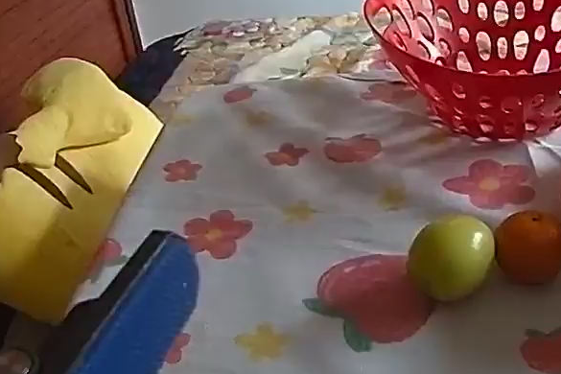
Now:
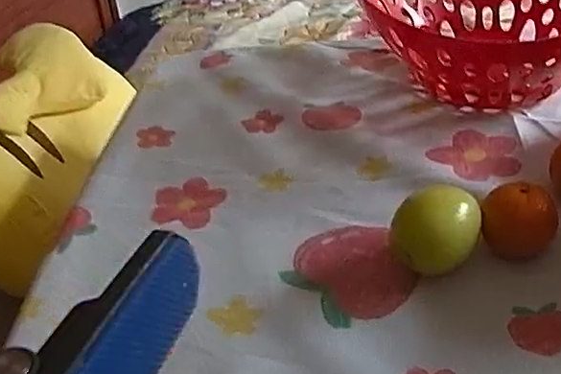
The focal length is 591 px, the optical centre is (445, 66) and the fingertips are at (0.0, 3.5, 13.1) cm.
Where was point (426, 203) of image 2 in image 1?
[442, 232]
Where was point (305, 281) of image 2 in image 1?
[328, 308]
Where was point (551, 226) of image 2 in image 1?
out of view
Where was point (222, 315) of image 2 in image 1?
[249, 340]
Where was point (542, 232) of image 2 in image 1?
[553, 258]
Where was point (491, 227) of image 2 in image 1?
[504, 254]
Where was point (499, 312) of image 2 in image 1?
[512, 334]
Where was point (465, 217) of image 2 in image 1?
[479, 245]
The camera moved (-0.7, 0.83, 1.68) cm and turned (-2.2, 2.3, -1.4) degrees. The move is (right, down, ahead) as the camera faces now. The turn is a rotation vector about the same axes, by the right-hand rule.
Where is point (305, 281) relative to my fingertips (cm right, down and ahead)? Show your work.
In image 1: (328, 308)
Lens distortion: too large to triangulate
Depth ≈ 32.1 cm
Right of the camera ≈ -8.2 cm
Down from the camera ≈ 12.5 cm
Offset = (right, down, depth) - fingertips = (-8.2, 12.5, 32.1) - (0.0, 3.5, 13.1) = (-8.2, 9.0, 19.0) cm
Would the fingertips close on that exact spot? no
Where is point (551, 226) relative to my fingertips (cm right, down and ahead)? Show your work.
In image 1: out of view, so can't triangulate
Depth ≈ 33.0 cm
Right of the camera ≈ 6.2 cm
Down from the camera ≈ 9.3 cm
Offset = (right, down, depth) - fingertips = (6.2, 9.3, 33.0) - (0.0, 3.5, 13.1) = (6.2, 5.8, 19.9) cm
Would the fingertips close on that exact spot? no
